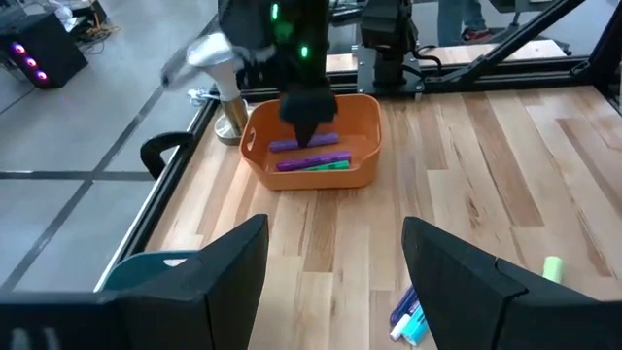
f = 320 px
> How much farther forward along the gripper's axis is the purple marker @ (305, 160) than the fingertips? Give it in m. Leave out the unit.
0.391
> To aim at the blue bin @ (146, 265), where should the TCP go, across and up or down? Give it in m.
left 0.201 and down 0.160
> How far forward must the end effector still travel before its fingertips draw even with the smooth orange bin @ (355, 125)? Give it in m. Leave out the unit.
0.439
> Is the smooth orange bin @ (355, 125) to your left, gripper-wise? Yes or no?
No
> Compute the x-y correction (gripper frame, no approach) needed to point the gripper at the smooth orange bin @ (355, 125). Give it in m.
right 0.060 and down 0.044
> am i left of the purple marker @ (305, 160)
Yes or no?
No
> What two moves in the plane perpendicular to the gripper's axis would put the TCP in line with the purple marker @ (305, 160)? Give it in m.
left 0.023 and down 0.092
